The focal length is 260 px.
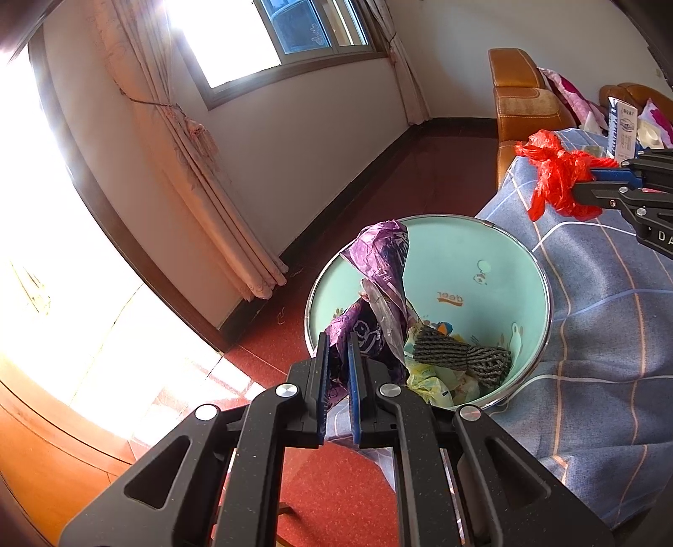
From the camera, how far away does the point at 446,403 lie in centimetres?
23.4

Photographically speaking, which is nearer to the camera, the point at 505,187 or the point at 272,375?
the point at 505,187

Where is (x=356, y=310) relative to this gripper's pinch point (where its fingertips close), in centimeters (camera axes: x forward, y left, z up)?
(1.1, -1.1, 1.6)

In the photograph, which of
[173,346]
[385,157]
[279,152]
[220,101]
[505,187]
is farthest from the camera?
[385,157]

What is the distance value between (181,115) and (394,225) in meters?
0.804

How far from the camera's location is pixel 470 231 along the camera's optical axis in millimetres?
249

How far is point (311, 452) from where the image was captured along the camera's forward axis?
2.109 feet

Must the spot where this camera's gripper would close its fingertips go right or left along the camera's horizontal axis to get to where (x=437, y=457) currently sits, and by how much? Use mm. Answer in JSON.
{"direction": "right", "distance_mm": 25}

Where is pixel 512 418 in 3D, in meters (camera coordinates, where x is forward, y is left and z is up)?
(0.165, -0.155, -0.125)

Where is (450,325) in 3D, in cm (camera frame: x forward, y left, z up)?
(35.4, -16.8, -7.2)

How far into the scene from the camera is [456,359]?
0.253m

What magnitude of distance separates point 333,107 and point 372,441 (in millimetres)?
1602

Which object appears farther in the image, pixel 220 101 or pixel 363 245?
pixel 220 101

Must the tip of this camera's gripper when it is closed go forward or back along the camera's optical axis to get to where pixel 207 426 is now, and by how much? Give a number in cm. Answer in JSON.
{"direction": "back", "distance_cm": 7.3}

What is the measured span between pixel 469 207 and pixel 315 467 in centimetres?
134.3

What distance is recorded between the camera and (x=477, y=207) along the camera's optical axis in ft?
3.922

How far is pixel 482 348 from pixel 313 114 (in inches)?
53.44

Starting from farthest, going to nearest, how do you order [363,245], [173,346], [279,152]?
[173,346] → [279,152] → [363,245]

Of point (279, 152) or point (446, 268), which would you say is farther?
point (279, 152)

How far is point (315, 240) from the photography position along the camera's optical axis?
136.9 centimetres

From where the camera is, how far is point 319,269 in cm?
121.9

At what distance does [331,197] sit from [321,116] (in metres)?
0.475

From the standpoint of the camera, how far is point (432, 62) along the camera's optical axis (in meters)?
1.652

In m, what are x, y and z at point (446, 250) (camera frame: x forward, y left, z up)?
(0.284, -0.128, 0.031)

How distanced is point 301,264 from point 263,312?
0.309 metres

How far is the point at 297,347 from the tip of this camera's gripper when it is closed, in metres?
0.853

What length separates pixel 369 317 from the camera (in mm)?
141
